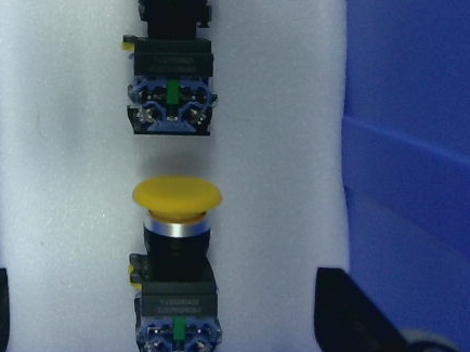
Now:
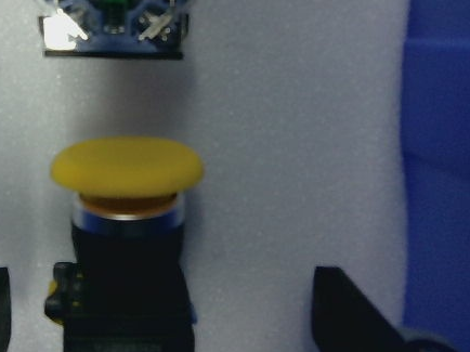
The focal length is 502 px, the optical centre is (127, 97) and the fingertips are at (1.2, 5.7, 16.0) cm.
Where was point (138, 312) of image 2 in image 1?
[185, 281]
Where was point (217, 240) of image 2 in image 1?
[229, 241]
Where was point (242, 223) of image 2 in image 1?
[244, 230]
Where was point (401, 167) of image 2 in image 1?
[343, 195]
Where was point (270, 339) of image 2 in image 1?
[262, 305]
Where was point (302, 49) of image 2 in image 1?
[280, 122]
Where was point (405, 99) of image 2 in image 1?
[345, 154]
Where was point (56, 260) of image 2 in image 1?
[130, 252]
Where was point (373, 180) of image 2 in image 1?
[325, 203]
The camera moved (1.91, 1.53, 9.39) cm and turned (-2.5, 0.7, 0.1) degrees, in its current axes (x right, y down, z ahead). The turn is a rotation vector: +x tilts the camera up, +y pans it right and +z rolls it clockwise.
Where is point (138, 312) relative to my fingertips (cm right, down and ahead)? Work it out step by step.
In image 1: (185, 281)
Lens distortion: small
Corrected for the turn = (185, 281) rotated by (2.5, -0.7, -0.1) degrees = (178, 256)
Shift in y = 256 − 312 = -56 px
Pixels from centre = 256 − 97 = 159 px
Depth = (focal length × move down − pixels from centre × move ahead) ÷ shift = (502 × 1.53 − 159 × 9.39) ÷ (-56) = (768.06 − 1493.01) ÷ (-56) = -724.95 ÷ (-56) = 12.9 cm
Right of the camera = (x − centre x) × depth ÷ focal length = (138 − 127) × 12.9 ÷ 502 = 0.3 cm
Down from the camera = (y − centre y) × depth ÷ focal length = (312 − 97) × 12.9 ÷ 502 = 5.5 cm
Offset = (right, down, depth) − fingertips = (0.3, 5.5, 12.9) − (1.2, 5.7, 16.0) = (-0.9, -0.2, -3.1) cm
Between the fingers? maybe
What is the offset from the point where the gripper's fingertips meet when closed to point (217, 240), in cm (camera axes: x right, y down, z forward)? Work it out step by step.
In image 1: (229, 241)
Lens distortion: small
Corrected for the turn = (229, 241) rotated by (2.5, -0.7, -0.1) degrees = (222, 217)
Shift in y = 217 − 240 = -23 px
Pixels from centre = 217 − 97 = 120 px
Depth = (focal length × move down − pixels from centre × move ahead) ÷ shift = (502 × 1.53 − 120 × 9.39) ÷ (-23) = (768.06 − 1126.8) ÷ (-23) = -358.74 ÷ (-23) = 15.6 cm
Right of the camera = (x − centre x) × depth ÷ focal length = (217 − 127) × 15.6 ÷ 502 = 2.8 cm
Down from the camera = (y − centre y) × depth ÷ focal length = (240 − 97) × 15.6 ÷ 502 = 4.4 cm
Offset = (right, down, depth) − fingertips = (2.8, 4.4, 15.6) − (1.2, 5.7, 16.0) = (1.6, -1.3, -0.4) cm
Between the fingers? maybe
